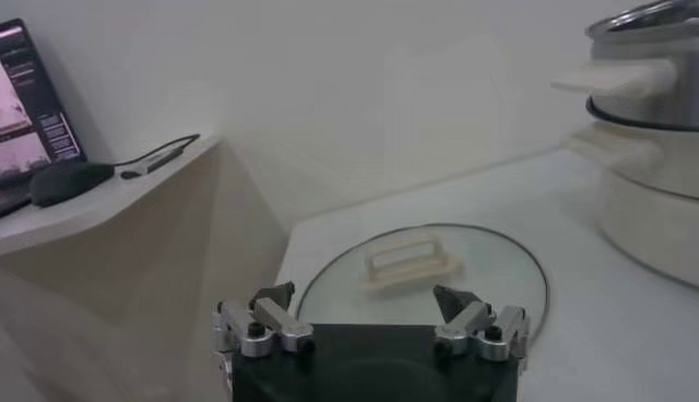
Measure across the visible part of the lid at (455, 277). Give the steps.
Physical size ≈ 27.5 cm
Edge pixels: (324, 269), (547, 284)
Size in pixels = √((547 - 324)² + (284 - 269)²) = 224 px
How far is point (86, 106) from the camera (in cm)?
62.0
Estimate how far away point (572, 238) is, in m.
0.418
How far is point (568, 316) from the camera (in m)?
0.327
